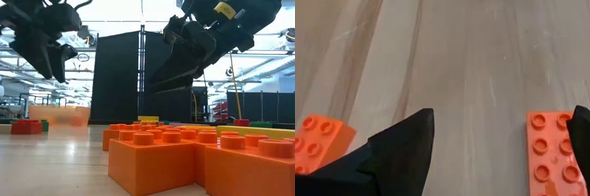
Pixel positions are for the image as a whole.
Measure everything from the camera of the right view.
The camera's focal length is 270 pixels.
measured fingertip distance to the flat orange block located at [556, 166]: 70 millimetres
